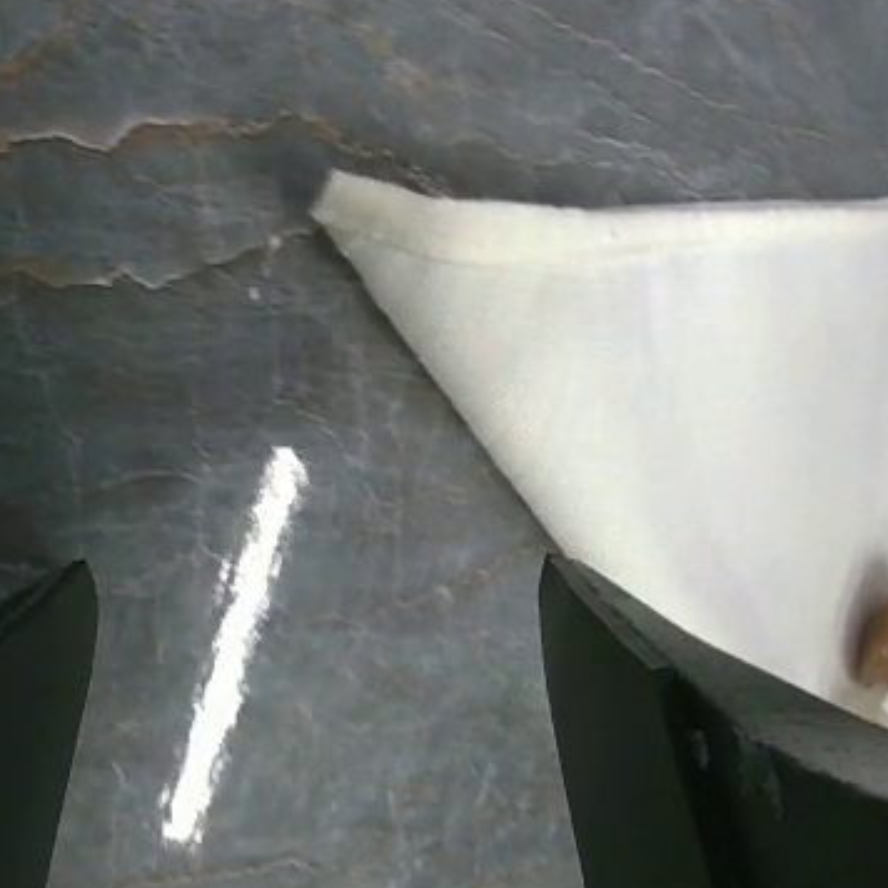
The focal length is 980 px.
[INFO] side shift to align with the off-white napkin at (x=774, y=412) (cm; count right as positive): +12.9
[INFO] end effector to the off-white napkin at (x=774, y=412) axial (cm): 10.7
